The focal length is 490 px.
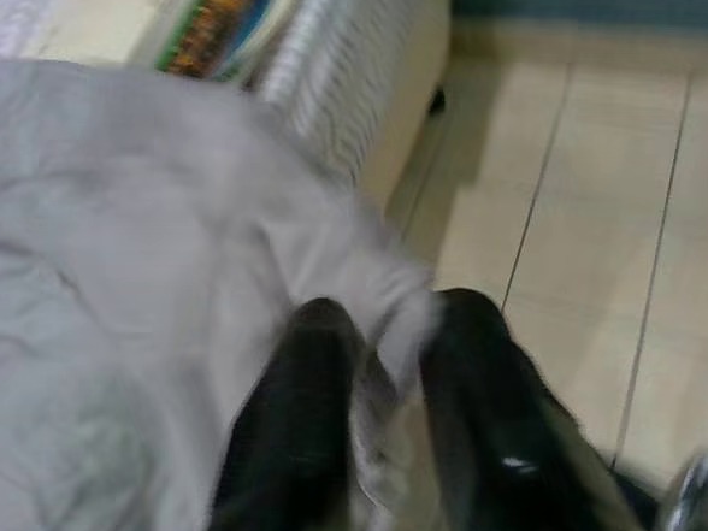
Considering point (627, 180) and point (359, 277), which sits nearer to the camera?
point (359, 277)

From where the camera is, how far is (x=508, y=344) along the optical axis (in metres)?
0.076

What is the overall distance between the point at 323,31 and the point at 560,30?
57.7 centimetres

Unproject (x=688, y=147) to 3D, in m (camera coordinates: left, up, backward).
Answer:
(-0.568, 0.201, -0.820)

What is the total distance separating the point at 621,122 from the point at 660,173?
11.5 centimetres

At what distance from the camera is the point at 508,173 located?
2.830 feet

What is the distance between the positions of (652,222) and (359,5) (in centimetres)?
59.8

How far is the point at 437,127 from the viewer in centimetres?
93.4

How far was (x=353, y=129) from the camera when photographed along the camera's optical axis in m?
0.536

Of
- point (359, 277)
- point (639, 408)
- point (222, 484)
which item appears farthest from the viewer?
point (639, 408)

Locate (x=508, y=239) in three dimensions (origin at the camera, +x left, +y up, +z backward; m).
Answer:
(-0.263, 0.044, -0.825)

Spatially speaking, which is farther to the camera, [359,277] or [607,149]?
[607,149]

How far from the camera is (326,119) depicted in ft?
1.604

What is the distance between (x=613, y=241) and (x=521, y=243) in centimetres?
14.6

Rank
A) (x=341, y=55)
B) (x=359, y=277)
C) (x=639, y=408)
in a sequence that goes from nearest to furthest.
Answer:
(x=359, y=277), (x=341, y=55), (x=639, y=408)

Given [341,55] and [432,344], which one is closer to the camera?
[432,344]

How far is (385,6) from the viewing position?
21.96 inches

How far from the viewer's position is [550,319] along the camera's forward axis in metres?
0.773

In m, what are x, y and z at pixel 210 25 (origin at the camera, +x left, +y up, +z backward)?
(0.142, 0.237, -0.480)

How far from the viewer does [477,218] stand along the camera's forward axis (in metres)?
0.847

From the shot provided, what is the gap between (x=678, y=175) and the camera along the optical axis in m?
0.810

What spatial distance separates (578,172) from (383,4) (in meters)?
0.477

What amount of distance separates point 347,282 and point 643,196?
871 mm
